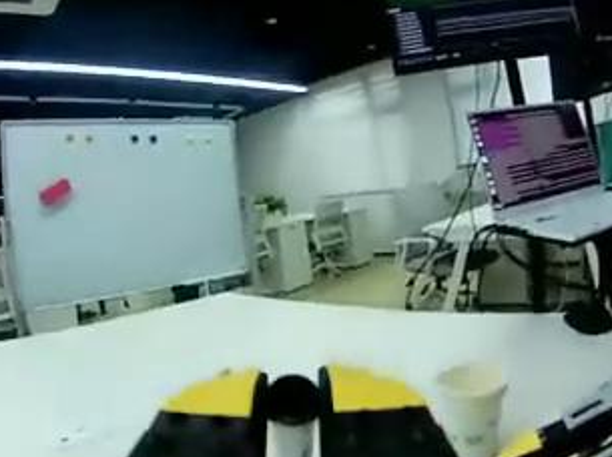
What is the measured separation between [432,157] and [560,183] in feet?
13.900

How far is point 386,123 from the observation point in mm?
5221

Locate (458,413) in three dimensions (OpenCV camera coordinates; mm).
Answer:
(140, 176, 348)

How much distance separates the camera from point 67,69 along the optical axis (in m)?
3.559

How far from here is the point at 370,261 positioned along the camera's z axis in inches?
202.17

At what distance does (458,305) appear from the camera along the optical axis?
2.297 metres

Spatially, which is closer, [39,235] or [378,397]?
[378,397]

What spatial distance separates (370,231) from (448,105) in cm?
185.9

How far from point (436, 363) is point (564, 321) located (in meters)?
0.255

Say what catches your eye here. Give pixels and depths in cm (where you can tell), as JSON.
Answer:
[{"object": "marker", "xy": [289, 447]}, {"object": "paper cup", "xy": [470, 407], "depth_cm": 34.1}]

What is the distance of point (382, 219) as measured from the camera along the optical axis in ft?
17.330

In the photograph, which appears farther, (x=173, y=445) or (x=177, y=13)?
(x=177, y=13)

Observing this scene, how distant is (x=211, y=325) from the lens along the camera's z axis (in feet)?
3.293

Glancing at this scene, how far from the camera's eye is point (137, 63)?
411.1 centimetres

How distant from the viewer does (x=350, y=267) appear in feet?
16.326

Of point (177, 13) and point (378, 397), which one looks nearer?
point (378, 397)

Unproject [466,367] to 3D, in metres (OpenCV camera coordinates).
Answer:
(0.165, 0.149, 0.400)

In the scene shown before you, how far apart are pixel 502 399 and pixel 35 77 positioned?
5277 millimetres
